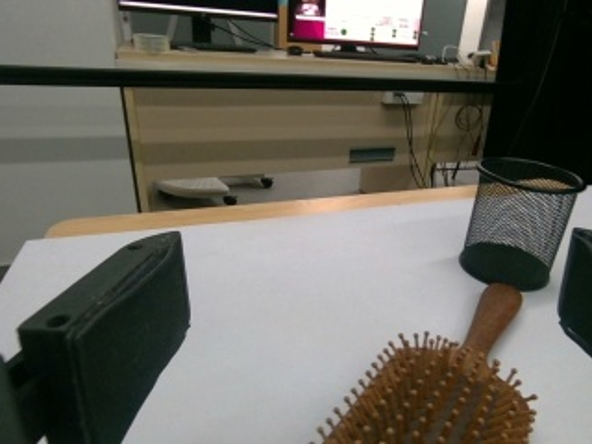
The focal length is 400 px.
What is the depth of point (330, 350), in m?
0.27
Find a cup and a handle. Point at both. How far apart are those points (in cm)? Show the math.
Cup: at (528, 189), depth ≈ 31.7 cm
Handle: at (498, 302), depth ≈ 30.3 cm
Offset in the image plane ≈ 9.2 cm
Depth offset = 31.7 − 30.3 = 1.4 cm
Total distance = √(offset in the image plane² + depth offset²) = √(9.2² + 1.4²) = 9.3 cm
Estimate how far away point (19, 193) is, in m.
1.18
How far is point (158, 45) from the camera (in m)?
1.21
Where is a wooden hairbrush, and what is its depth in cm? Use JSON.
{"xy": [433, 396], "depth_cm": 19.4}
